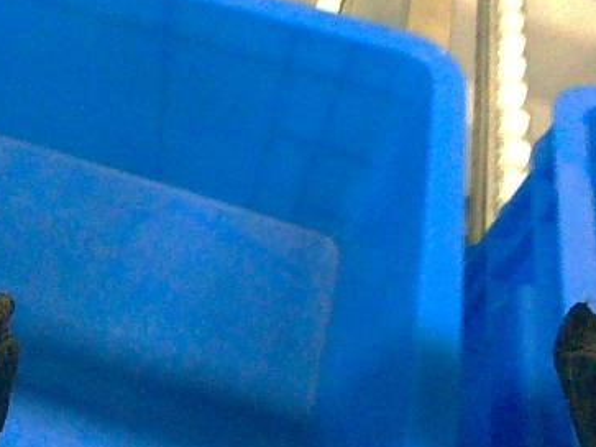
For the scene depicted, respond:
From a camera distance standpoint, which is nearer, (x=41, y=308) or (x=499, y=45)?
(x=41, y=308)

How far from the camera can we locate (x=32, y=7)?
12.60 inches

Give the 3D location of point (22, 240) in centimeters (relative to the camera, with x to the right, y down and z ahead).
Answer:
(-16.6, 1.1, 38.3)

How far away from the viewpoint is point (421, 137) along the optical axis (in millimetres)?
292

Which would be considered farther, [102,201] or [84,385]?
[102,201]

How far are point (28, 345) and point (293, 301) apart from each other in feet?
0.500

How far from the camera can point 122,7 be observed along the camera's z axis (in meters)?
0.310

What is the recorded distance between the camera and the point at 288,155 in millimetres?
372

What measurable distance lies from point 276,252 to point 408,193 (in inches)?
5.49

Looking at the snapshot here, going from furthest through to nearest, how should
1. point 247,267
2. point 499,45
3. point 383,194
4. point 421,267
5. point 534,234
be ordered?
point 499,45 → point 247,267 → point 383,194 → point 534,234 → point 421,267

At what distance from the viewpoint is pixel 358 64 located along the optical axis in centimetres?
31.3

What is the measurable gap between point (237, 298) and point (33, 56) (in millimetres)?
181

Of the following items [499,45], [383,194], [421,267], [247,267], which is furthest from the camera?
[499,45]

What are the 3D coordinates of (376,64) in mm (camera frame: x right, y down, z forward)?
(36, -74, 312)

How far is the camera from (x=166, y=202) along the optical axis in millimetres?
414

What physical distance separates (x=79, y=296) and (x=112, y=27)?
155 millimetres

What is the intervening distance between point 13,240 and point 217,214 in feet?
0.411

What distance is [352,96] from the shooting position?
32.8cm

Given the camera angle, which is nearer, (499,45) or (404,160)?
(404,160)

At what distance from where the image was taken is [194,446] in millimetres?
344

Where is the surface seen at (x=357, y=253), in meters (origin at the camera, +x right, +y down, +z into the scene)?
(0.031, 0.017, 0.366)

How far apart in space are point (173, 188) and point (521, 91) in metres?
0.338

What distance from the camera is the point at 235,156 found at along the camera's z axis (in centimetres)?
38.3
